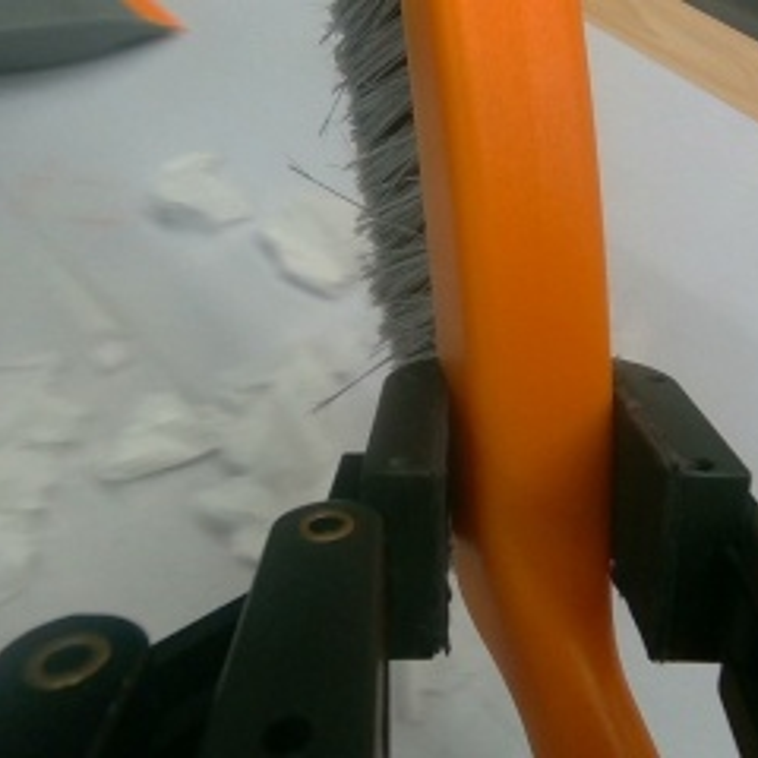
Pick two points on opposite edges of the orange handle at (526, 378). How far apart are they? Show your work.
Actual span: about 2.2 cm
Edge pixels: (450, 386), (610, 371)
Span in the image = sqrt((610 - 450)^2 + (386 - 371)^2) = 161 px
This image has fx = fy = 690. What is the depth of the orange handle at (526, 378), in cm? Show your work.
Distance from the camera = focal length * actual span / span in the image = 690 * 2.2 / 161 = 9.4 cm
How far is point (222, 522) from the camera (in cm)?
22.4
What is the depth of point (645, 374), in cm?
10.2
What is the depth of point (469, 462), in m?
0.093
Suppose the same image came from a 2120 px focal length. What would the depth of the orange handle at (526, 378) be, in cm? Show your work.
Distance from the camera = focal length * actual span / span in the image = 2120 * 2.2 / 161 = 29.0 cm
